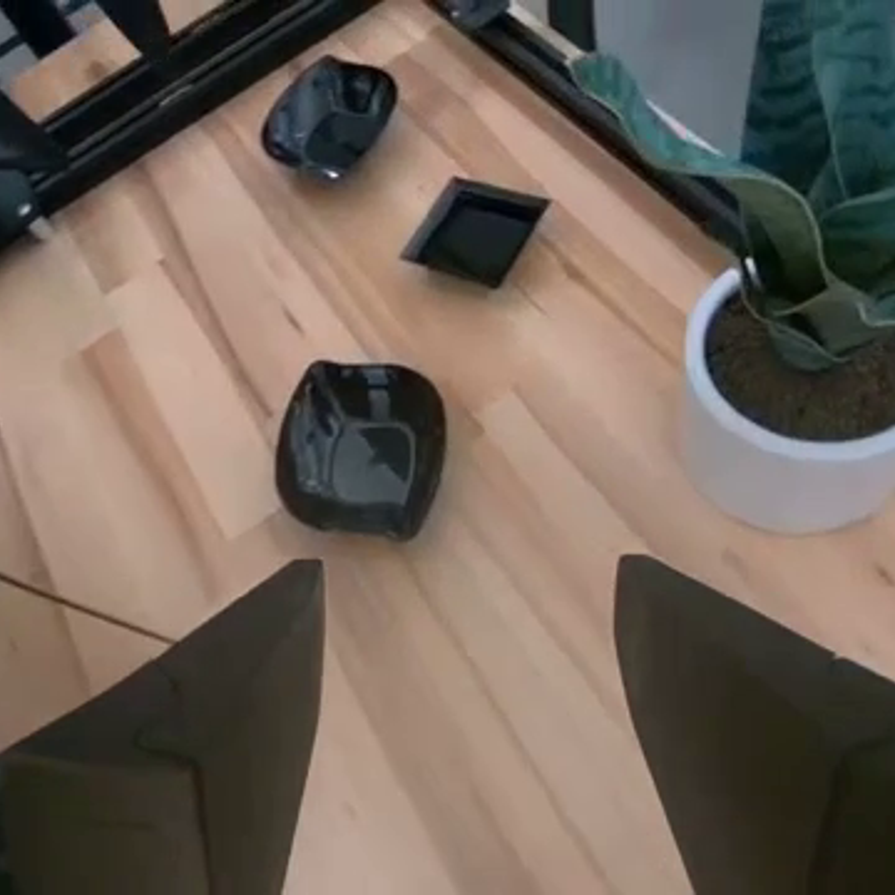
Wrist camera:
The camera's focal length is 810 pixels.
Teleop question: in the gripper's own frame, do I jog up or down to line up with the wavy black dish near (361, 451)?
It's down.
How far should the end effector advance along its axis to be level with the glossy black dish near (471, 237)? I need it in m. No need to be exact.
Looks like 0.37 m.
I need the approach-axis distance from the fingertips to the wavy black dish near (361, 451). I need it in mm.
Around 254 mm to go.
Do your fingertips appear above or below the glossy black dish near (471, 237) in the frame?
The fingertips appear below the glossy black dish near (471, 237) in the frame.
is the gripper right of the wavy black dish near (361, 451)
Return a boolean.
True
